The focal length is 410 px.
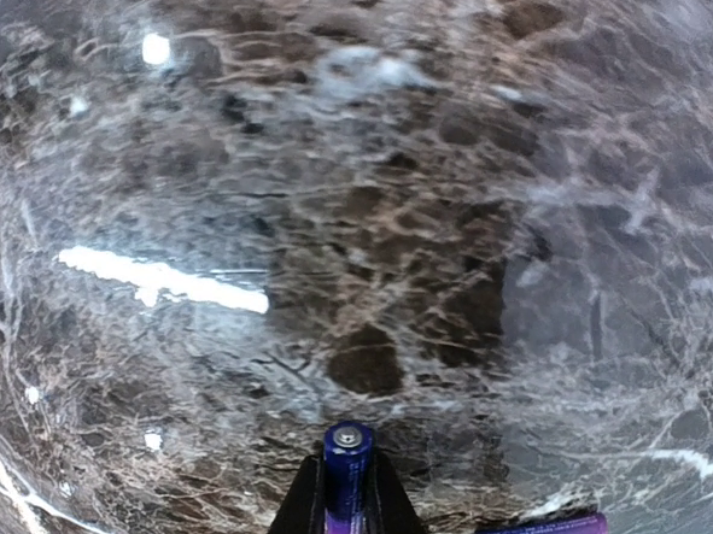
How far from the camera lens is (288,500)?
0.234 feet

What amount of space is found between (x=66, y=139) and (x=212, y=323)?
0.163 ft

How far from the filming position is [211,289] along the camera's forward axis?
7.8 cm

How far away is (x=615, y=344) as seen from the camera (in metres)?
0.077

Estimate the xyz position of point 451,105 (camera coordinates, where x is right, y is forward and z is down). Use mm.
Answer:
(15, 62, -26)

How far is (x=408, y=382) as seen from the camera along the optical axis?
83 millimetres

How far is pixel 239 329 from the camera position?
8.1 centimetres

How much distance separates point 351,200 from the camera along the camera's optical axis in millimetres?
69

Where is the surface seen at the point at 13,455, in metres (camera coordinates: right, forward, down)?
(-0.139, 0.116, 0.078)

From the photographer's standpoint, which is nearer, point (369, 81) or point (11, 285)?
point (369, 81)

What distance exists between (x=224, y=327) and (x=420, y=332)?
0.039 m

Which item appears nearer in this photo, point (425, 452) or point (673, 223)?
point (673, 223)

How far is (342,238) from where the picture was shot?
7.2 centimetres

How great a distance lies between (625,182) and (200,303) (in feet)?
0.280

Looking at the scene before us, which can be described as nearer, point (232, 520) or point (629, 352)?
point (629, 352)

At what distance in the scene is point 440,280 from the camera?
0.243 ft

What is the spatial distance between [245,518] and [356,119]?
4.60 inches

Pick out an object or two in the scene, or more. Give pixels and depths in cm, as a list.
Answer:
- battery (538, 533): 9.8 cm
